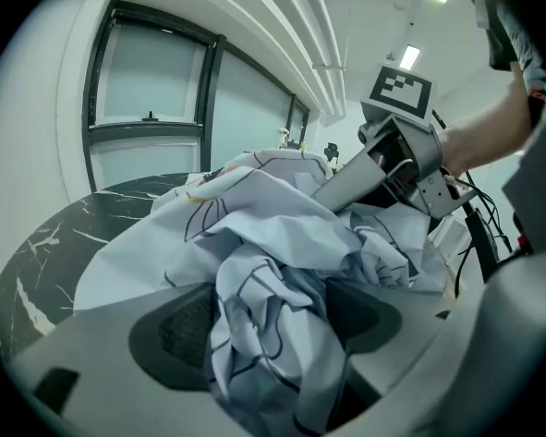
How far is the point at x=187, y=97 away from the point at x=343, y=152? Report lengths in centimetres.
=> 367.9 cm.
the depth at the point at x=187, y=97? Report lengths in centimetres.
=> 76.3 cm.
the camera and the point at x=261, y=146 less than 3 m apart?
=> Yes.
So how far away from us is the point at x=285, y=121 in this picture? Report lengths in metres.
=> 2.071 m.
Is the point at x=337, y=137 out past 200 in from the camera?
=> No.
